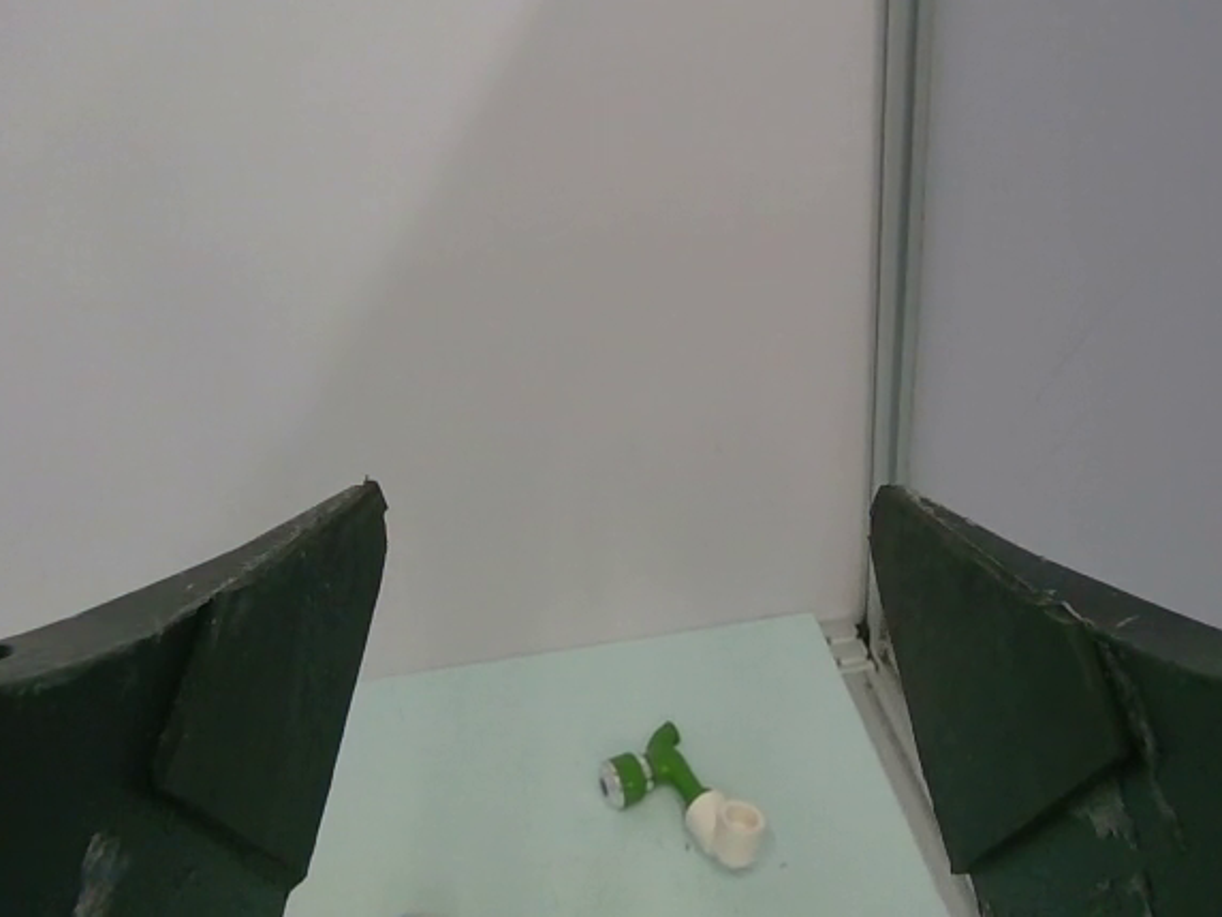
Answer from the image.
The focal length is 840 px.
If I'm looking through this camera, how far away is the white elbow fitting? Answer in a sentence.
That's 62.3 cm.
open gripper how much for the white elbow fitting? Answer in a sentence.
It's about 5.7 cm across.
